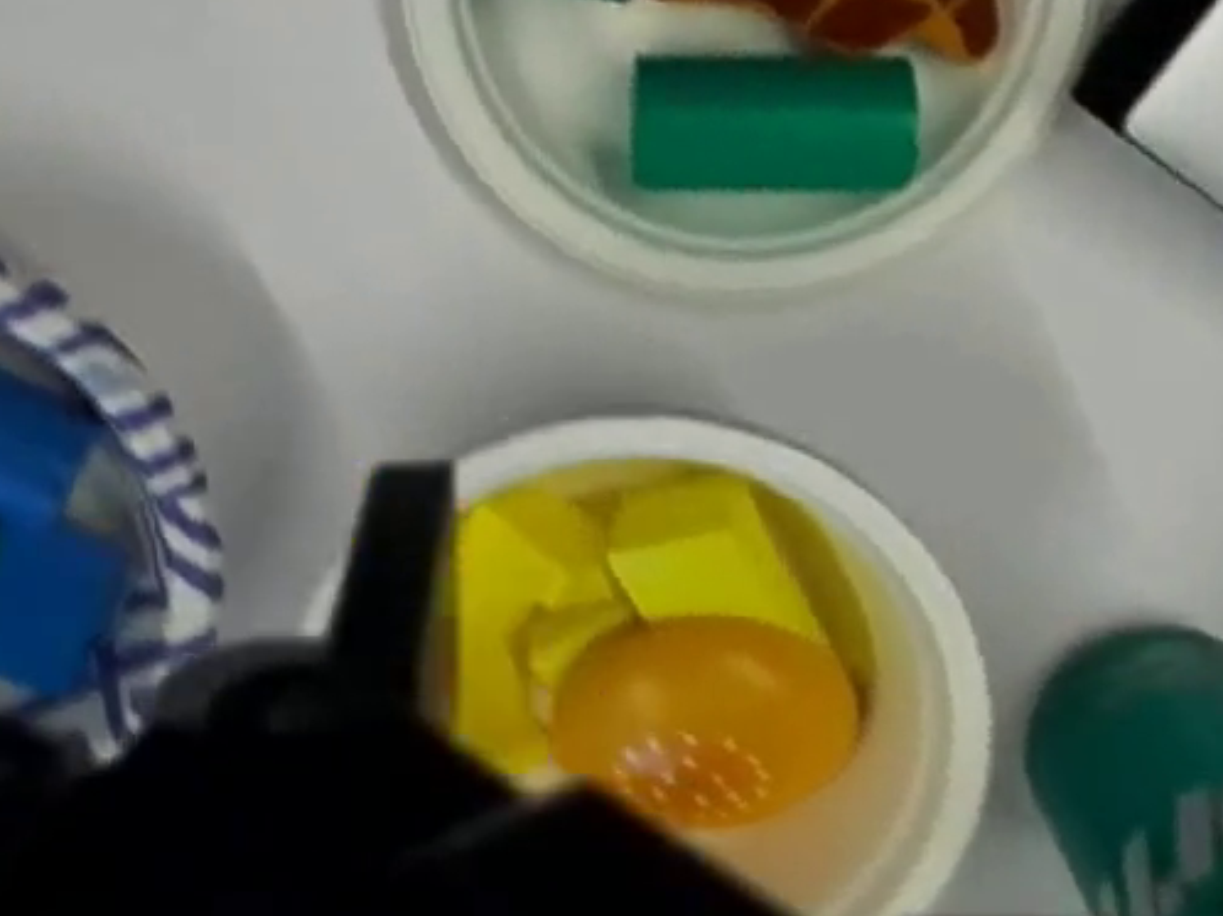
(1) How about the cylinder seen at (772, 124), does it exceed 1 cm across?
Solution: Yes
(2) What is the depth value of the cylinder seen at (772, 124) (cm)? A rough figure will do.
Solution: 39 cm
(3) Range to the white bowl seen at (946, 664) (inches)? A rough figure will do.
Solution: 15 in
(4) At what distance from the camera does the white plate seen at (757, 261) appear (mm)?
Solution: 416 mm
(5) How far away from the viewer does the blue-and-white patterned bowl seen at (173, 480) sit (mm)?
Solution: 396 mm
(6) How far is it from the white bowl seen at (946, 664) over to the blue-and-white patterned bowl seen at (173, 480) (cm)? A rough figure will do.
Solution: 17 cm
